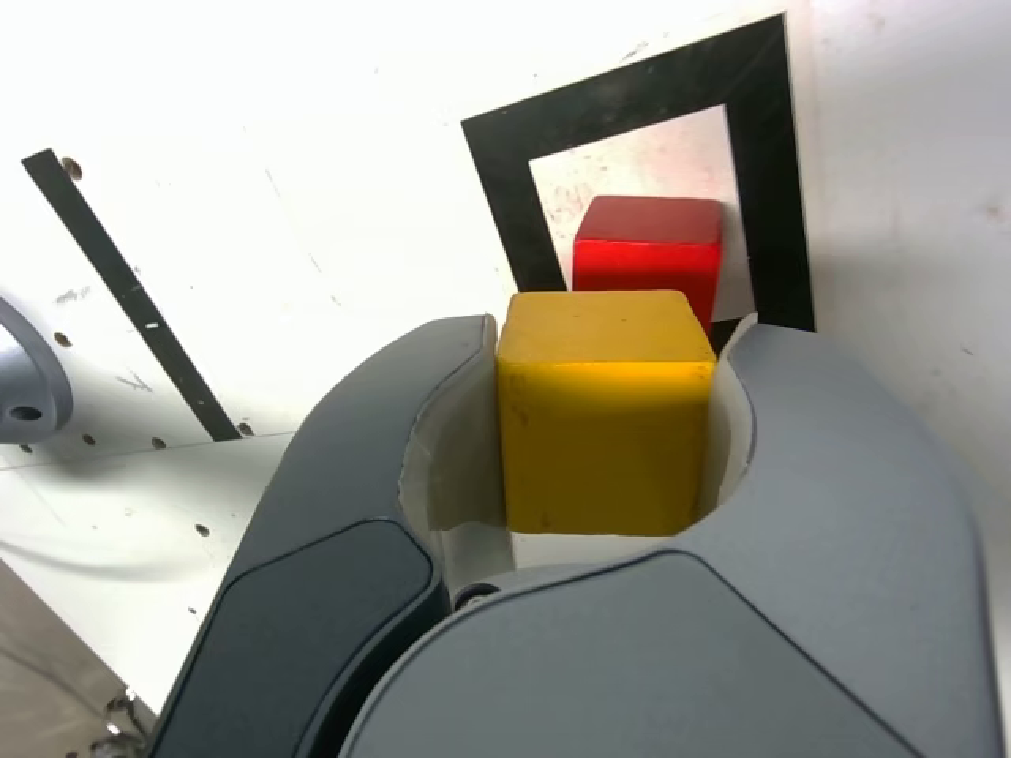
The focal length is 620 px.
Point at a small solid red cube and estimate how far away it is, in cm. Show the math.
Position in the image: (637, 243)
Endpoints: (576, 243), (719, 267)
Span in pixels = √((719 − 576)² + (267 − 243)²) = 145 px
True span ≈ 3.8 cm
Distance = focal length × true span / span in pixels = 620 × 3.8 / 145 = 16.2 cm
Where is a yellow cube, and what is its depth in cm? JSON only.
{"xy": [605, 371], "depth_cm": 10.6}
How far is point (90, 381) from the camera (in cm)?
32.3
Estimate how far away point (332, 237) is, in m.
0.237
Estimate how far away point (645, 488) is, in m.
0.114
